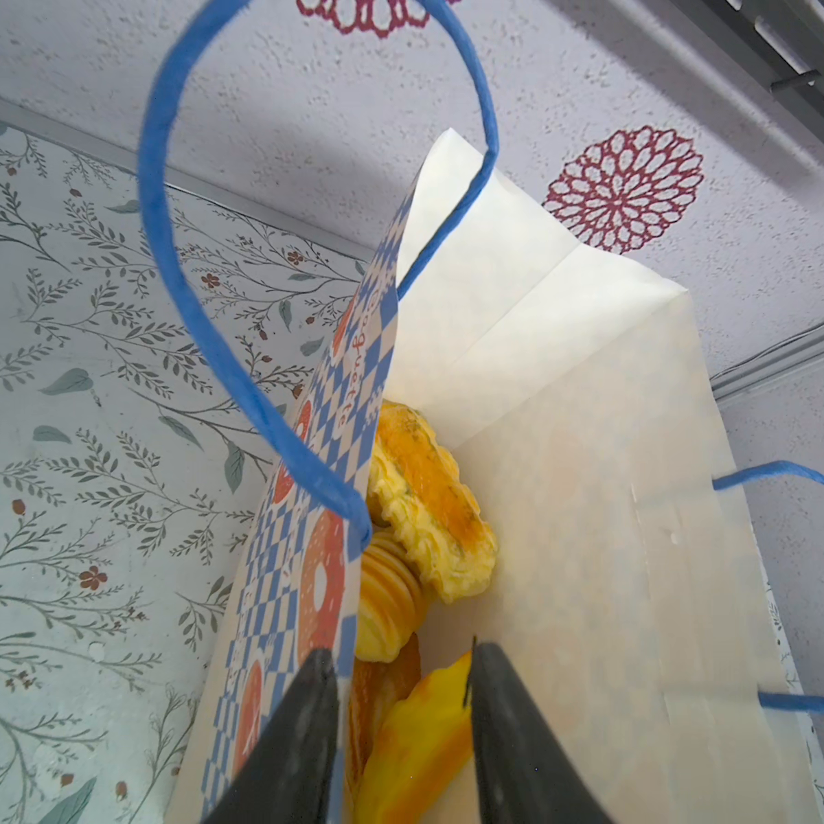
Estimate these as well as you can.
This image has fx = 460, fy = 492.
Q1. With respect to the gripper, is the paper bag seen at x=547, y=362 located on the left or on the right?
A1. right

